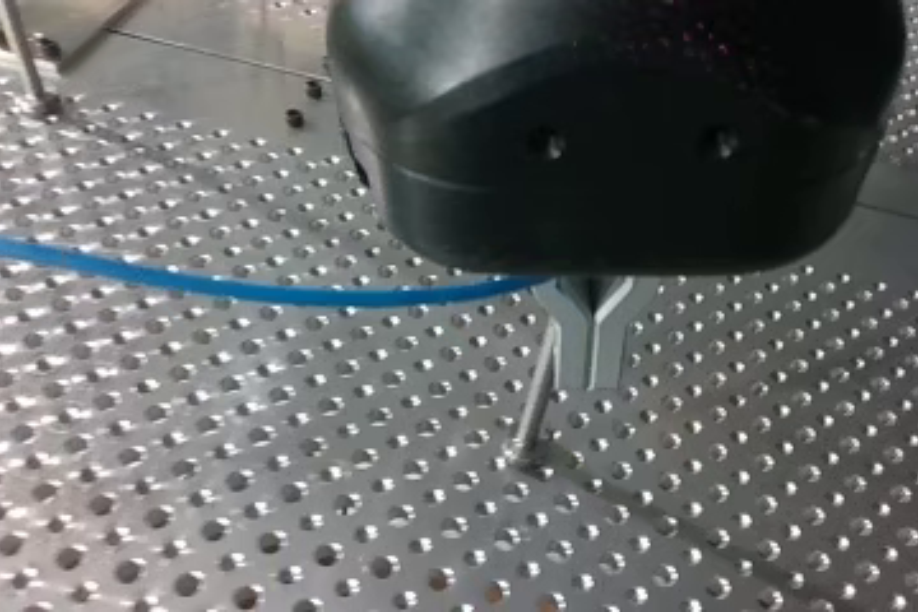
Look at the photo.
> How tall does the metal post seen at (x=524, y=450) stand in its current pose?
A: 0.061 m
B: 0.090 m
A
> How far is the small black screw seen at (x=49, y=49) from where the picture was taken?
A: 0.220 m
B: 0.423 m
B
